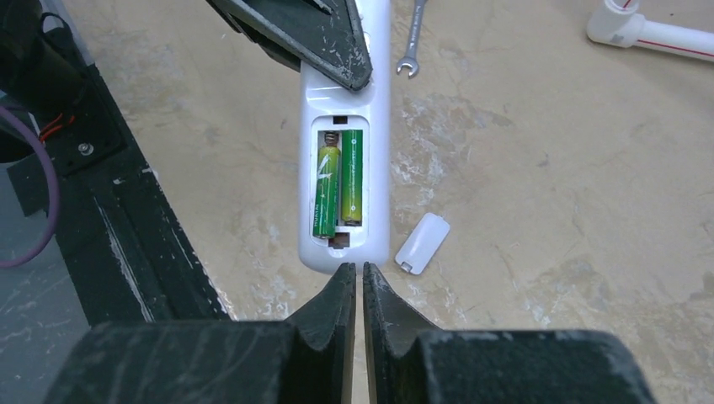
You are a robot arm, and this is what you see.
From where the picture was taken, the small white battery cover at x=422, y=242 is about 34 centimetres away.
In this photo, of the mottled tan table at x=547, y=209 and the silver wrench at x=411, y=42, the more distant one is the silver wrench.
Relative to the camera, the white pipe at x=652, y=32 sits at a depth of 38 centimetres.
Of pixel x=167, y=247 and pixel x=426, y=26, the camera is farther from pixel x=426, y=26.
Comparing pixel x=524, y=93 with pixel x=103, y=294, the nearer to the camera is pixel x=103, y=294.
